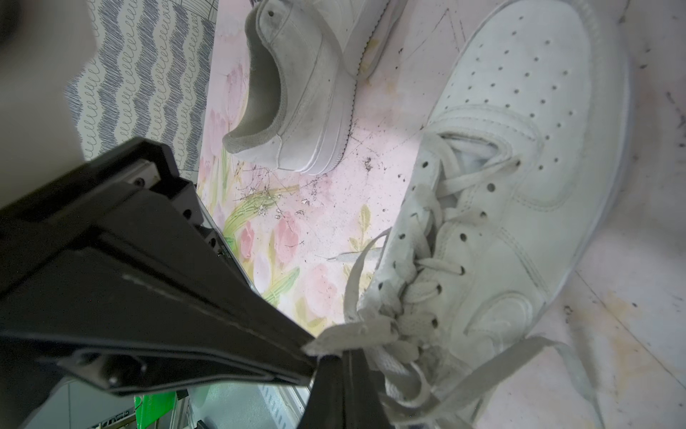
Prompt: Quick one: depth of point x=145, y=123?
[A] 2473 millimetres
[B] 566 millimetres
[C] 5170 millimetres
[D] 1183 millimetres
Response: B

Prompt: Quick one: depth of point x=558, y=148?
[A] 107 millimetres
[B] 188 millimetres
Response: A

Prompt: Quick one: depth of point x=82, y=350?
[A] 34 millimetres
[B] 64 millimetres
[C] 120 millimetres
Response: B

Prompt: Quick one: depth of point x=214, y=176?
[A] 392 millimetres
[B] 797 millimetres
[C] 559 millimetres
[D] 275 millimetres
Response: C

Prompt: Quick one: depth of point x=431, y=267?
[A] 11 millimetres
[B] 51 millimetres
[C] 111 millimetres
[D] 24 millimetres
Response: C

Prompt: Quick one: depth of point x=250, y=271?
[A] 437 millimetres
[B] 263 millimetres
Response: A

